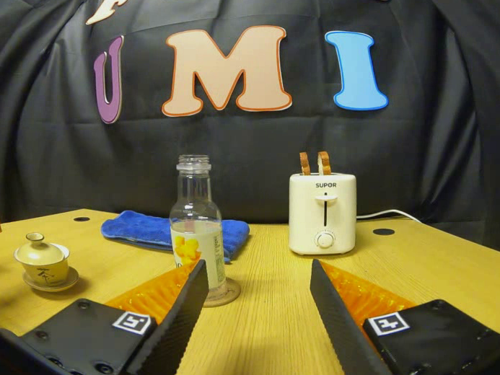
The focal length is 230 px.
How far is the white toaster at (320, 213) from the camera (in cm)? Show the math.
Physical span ≈ 11.7 cm
Opposite edges: (288, 213), (356, 213)
Span in the image = 356 - 288 = 68 px
Distance from the camera = focal length × physical span / span in the image = 230 × 11.7 / 68 = 39.6 cm
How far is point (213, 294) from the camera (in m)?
0.23
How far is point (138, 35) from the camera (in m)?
0.63
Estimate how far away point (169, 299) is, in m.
0.09
